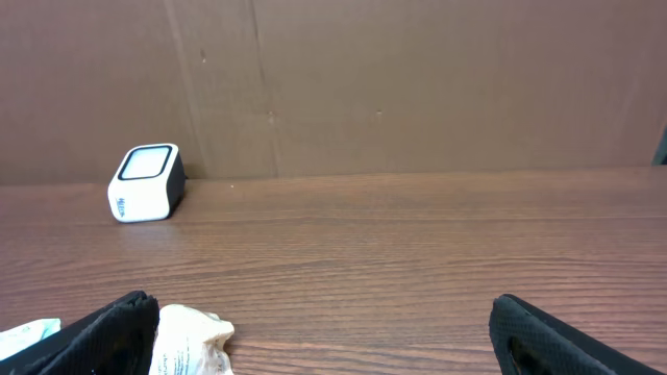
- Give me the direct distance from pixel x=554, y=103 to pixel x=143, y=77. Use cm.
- 70 cm
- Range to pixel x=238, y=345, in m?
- 0.31 m
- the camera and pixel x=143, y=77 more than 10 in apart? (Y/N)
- Y
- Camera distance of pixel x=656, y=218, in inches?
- 17 in
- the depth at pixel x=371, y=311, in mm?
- 328 mm
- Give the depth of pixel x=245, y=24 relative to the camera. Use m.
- 0.54 m
